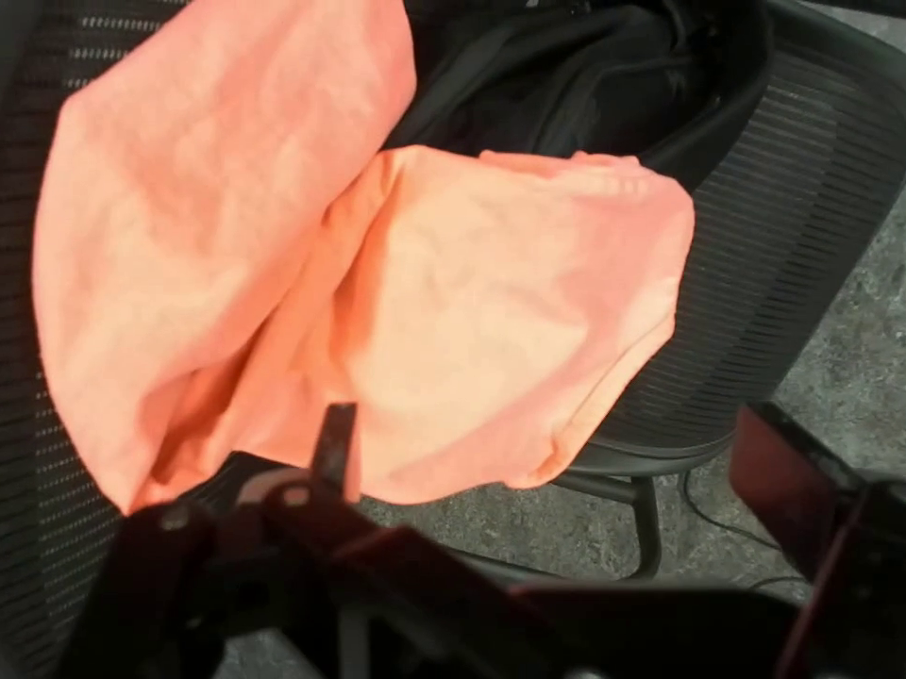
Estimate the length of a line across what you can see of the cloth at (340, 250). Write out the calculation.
True span ≈ 27.5 cm
Opposite edges: (33, 261), (690, 238)
Span in the image = √((690 − 33)² + (261 − 238)²) = 657 px
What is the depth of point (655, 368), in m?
0.80
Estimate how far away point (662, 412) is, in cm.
81.9
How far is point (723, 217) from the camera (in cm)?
69.3
